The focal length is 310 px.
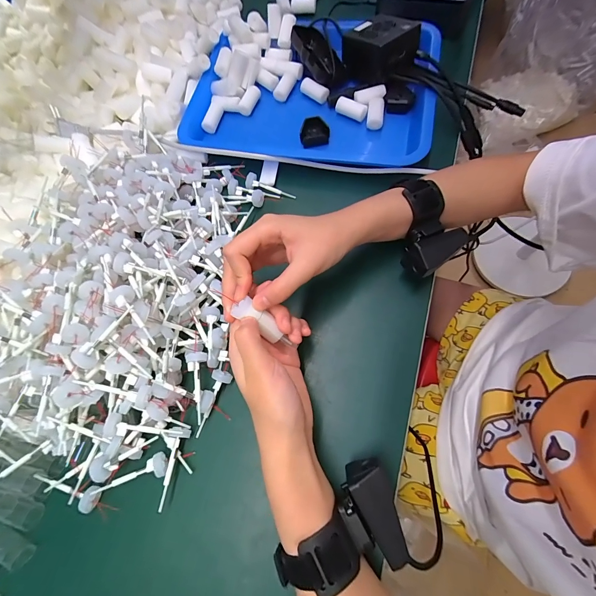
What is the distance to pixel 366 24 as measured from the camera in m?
0.416

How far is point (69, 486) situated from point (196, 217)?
0.298 metres

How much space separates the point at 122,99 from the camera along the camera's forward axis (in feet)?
1.411

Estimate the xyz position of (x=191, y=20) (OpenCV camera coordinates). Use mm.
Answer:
(-174, -452, 485)

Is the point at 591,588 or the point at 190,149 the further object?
the point at 190,149

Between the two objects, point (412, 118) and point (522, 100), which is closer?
point (412, 118)

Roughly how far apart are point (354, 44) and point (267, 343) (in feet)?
1.347

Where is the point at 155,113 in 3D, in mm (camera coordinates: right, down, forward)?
(-197, -254, 416)

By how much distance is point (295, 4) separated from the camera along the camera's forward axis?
509 millimetres

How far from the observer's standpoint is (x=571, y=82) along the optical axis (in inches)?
48.69

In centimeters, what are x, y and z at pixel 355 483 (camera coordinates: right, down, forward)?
(4.4, 14.1, 24.5)

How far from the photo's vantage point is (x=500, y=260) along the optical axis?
0.999 metres

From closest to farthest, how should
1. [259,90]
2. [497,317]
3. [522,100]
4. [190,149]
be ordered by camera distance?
[190,149] < [259,90] < [497,317] < [522,100]

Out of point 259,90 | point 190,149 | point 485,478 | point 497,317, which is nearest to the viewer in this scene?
point 485,478

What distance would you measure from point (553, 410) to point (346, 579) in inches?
9.19

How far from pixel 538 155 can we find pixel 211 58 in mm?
496

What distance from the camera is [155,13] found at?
47.5 cm

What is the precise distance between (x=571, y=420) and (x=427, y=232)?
20.3 centimetres

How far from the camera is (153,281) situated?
31.6 cm

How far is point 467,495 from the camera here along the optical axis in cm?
42.8

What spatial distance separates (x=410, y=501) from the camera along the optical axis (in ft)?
1.550

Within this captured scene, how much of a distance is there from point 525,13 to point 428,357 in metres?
1.474

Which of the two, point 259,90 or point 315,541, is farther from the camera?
point 259,90
